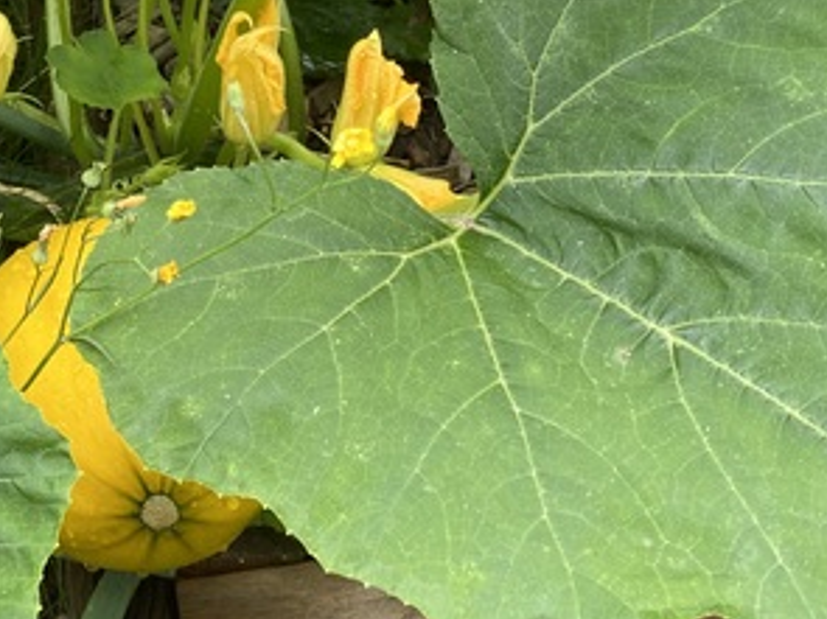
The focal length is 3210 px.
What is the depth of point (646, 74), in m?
1.419
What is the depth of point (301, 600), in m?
1.508
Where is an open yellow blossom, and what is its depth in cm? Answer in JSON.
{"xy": [382, 124], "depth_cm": 140.9}
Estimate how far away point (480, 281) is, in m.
1.377
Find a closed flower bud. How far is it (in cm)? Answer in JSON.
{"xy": [250, 74], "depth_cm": 141.6}
